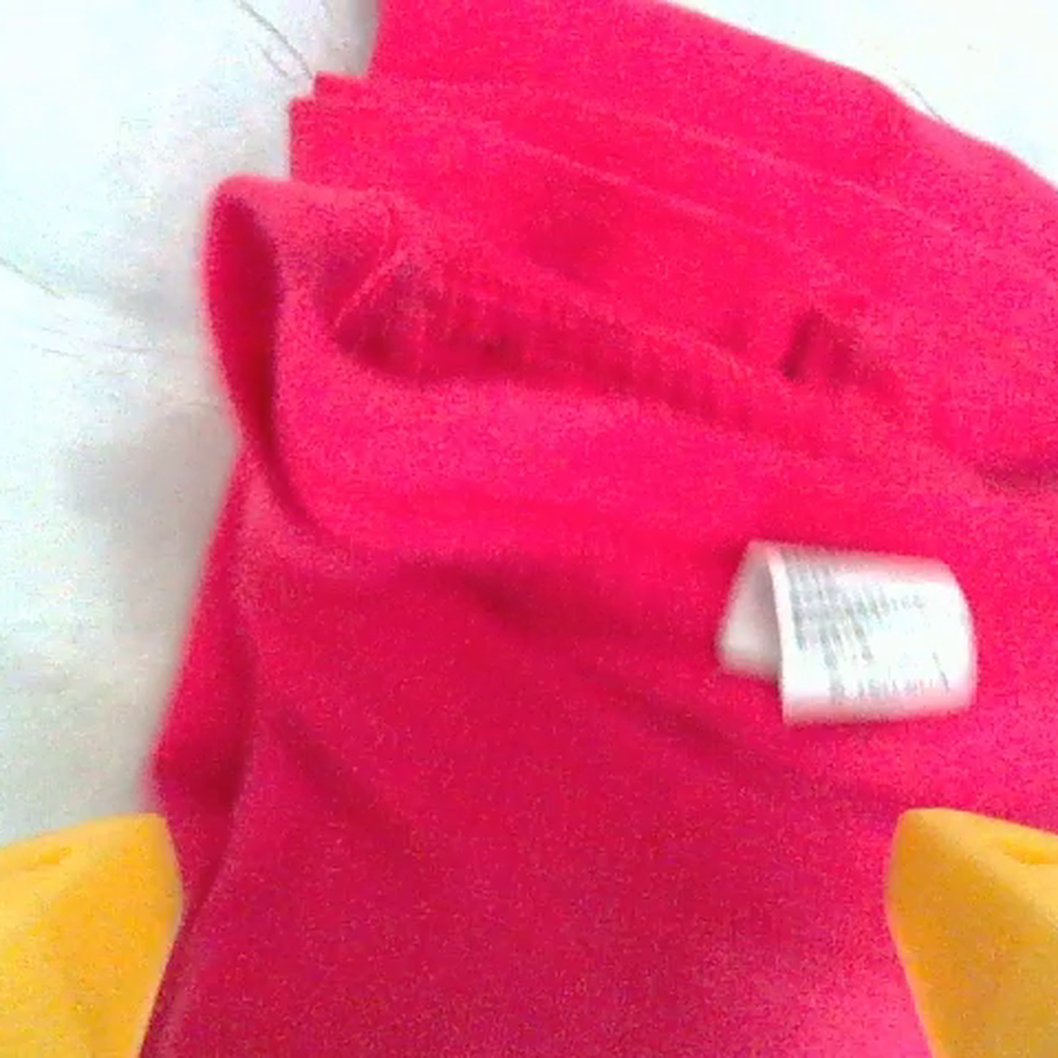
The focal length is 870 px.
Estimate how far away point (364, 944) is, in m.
0.120
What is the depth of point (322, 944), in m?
0.119
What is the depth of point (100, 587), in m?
0.126
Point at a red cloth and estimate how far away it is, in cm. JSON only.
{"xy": [655, 263], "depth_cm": 12.8}
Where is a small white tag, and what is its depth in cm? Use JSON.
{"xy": [867, 638], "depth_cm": 11.6}
